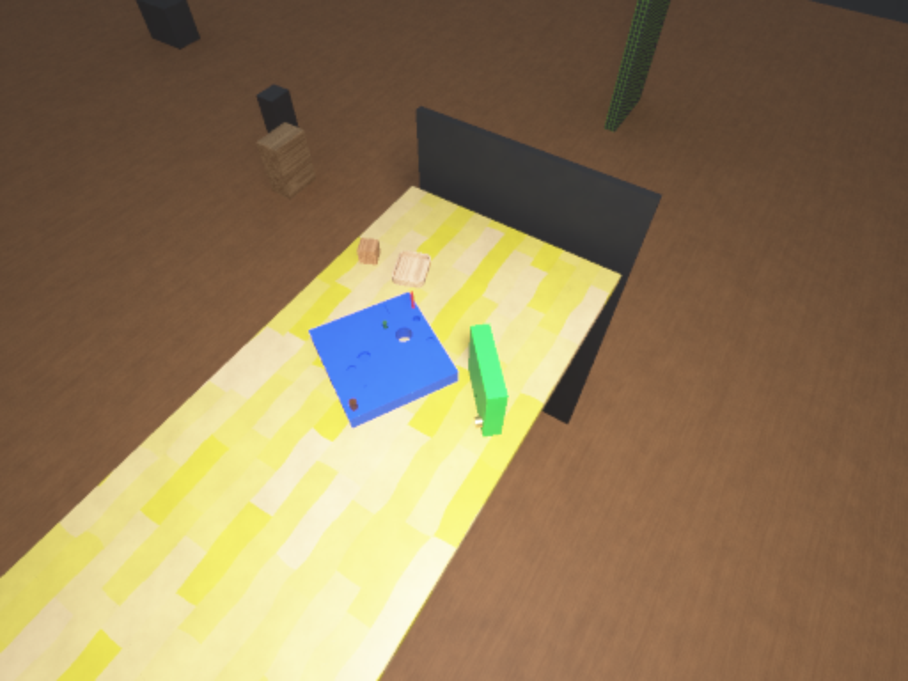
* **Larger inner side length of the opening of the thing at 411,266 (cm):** 8.0
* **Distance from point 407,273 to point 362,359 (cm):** 24.9
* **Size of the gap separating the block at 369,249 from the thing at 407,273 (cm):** 4.5
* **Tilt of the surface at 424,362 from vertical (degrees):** 90
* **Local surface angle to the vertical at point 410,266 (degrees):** 89
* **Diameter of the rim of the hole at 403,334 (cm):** 3.4
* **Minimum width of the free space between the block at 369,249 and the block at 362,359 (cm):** 13.0
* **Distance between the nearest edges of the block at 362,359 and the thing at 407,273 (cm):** 4.2
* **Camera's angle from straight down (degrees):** 35
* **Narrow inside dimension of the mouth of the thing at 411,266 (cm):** 6.5
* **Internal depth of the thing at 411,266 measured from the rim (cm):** 1.4
